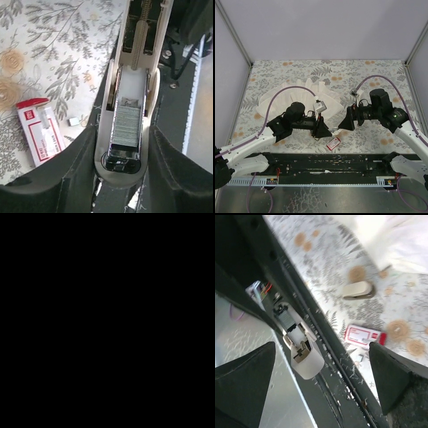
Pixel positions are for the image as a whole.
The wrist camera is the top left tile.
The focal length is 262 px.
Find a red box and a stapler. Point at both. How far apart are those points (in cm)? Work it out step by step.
Red box: at (41, 133), depth ~ 29.1 cm
Stapler: at (142, 19), depth ~ 12.6 cm
Offset across the image ~ 12.9 cm
Depth offset = 29.1 - 12.6 = 16.5 cm
Total distance = sqrt(offset across the image**2 + depth offset**2) = sqrt(12.9**2 + 16.5**2) = 20.9 cm
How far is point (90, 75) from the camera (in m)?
0.361
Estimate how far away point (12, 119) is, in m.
0.295
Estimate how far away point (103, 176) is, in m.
0.119
